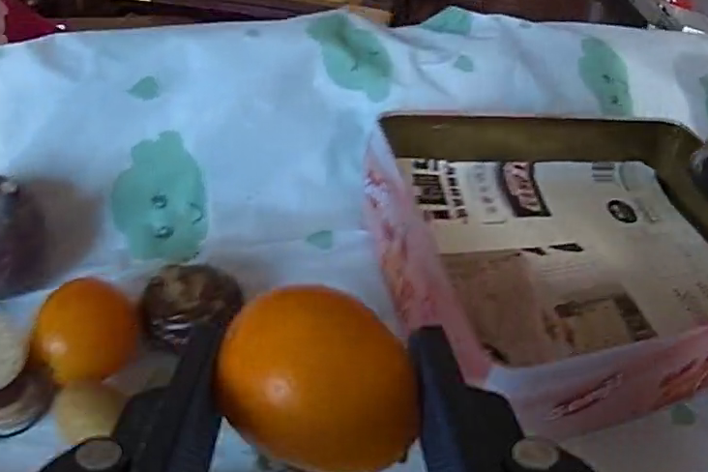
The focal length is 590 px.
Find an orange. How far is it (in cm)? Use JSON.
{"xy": [314, 380], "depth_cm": 9.5}
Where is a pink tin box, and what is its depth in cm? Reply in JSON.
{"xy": [577, 394], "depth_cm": 17.0}
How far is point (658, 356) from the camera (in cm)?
17.0
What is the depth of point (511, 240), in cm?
27.7
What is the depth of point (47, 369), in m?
0.178
